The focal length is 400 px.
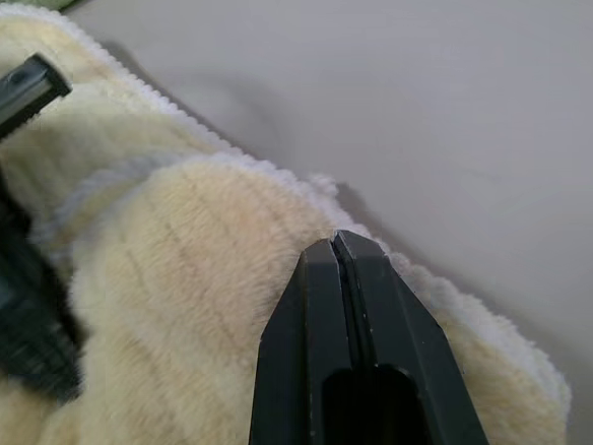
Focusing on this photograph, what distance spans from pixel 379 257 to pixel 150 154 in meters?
0.091

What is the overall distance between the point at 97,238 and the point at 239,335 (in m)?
0.052

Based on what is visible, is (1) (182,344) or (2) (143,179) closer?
(1) (182,344)

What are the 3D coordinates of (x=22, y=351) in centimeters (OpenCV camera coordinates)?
(-6.8, 3.2, 9.8)

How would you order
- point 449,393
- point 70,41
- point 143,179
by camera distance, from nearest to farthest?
point 449,393 → point 143,179 → point 70,41

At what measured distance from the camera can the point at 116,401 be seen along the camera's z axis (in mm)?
85

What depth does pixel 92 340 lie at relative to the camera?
0.095 metres

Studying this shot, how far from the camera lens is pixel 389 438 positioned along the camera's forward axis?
0.197ft

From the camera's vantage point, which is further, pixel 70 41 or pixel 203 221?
pixel 70 41

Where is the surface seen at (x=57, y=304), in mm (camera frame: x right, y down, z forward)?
(-63, 21, 104)

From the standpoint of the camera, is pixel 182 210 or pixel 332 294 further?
pixel 182 210

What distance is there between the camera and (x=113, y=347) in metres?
0.091

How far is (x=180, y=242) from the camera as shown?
9.8cm

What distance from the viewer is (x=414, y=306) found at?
0.230ft

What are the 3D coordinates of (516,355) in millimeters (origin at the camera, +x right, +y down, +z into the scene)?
(43, 26, 77)

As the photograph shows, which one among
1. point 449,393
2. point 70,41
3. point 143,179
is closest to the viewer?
point 449,393

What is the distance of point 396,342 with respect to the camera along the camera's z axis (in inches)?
2.41

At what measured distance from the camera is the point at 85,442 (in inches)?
3.31

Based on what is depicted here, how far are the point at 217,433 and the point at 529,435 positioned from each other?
2.23 inches

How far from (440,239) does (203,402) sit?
80 mm

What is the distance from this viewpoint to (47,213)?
124mm

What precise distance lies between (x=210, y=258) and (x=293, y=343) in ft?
0.125

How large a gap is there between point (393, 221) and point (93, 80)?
143mm
